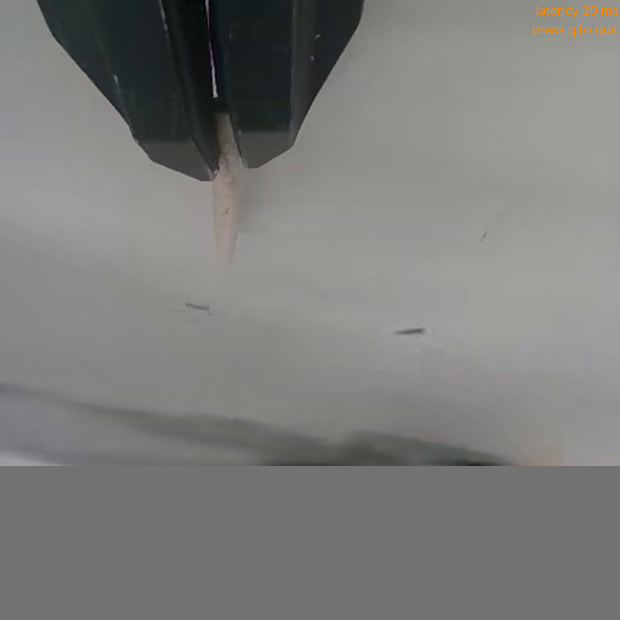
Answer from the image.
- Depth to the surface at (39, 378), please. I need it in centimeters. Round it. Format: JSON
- {"estimate_cm": 21}
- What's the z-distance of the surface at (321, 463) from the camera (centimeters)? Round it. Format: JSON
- {"estimate_cm": 25}
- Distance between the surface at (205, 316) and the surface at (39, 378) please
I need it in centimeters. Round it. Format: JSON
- {"estimate_cm": 8}
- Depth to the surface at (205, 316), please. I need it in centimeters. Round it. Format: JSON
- {"estimate_cm": 18}
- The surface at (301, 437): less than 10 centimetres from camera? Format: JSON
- {"estimate": false}
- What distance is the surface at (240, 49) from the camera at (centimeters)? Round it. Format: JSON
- {"estimate_cm": 6}
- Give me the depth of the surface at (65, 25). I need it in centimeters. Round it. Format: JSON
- {"estimate_cm": 6}
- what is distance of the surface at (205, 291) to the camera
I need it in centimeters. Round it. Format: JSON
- {"estimate_cm": 17}
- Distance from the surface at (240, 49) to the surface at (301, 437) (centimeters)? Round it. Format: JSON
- {"estimate_cm": 20}
